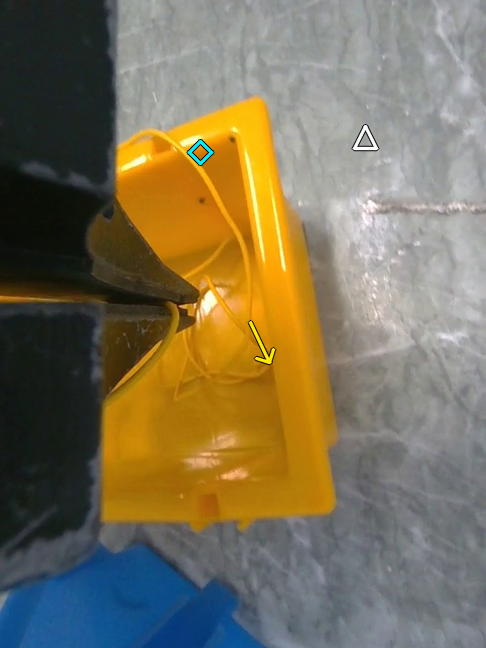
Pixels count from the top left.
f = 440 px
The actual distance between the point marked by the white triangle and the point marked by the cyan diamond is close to 95 millimeters.
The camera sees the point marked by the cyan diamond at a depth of 136 millimeters.
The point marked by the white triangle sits 195 millimeters from the camera.
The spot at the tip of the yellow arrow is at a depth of 197 millimeters.
